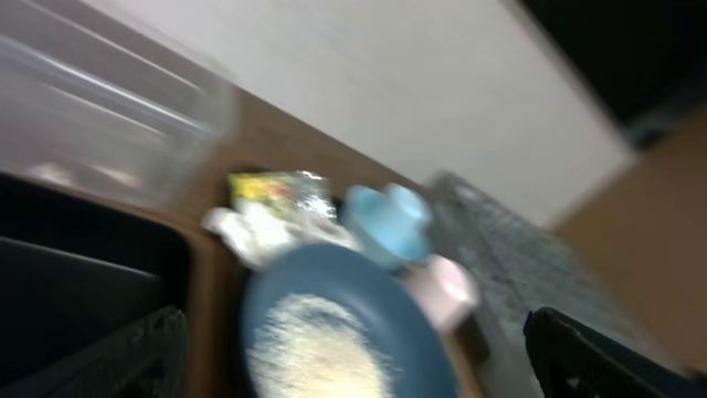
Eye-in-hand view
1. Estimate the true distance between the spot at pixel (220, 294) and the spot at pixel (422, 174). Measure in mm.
Roughly 597 millimeters in a straight line.
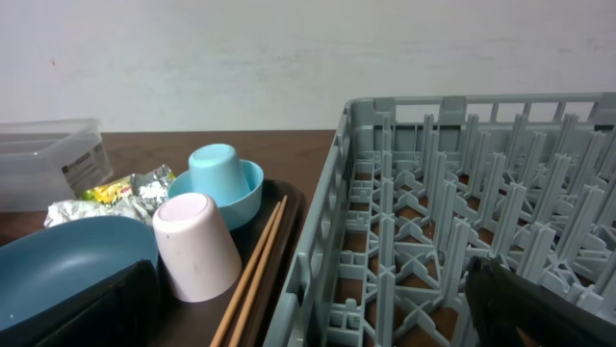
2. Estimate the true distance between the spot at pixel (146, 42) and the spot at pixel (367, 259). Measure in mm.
Roughly 583 millimeters in a straight line.
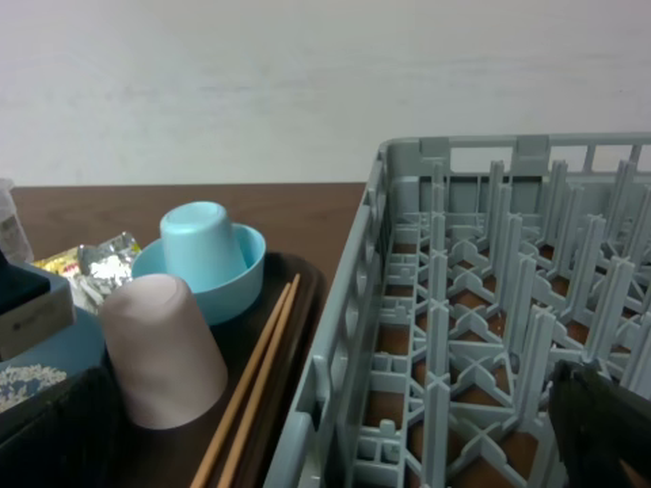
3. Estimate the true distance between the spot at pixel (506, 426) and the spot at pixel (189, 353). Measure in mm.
Roughly 196 millimeters in a straight line.
